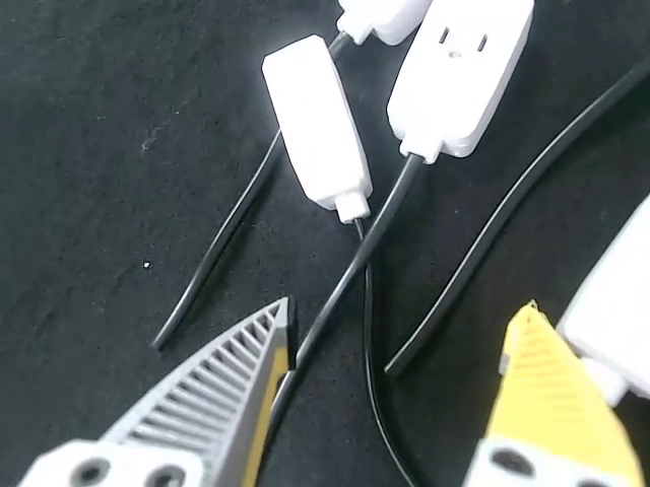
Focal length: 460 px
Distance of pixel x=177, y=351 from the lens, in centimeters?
Approximately 17 centimeters

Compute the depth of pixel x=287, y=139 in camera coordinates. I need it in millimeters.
Approximately 143 millimeters

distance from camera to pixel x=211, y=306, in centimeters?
Approximately 17 centimeters

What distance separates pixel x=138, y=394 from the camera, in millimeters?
Approximately 170 millimeters

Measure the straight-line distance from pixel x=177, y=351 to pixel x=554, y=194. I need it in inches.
Approximately 5 inches

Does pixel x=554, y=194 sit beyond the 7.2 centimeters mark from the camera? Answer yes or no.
Yes

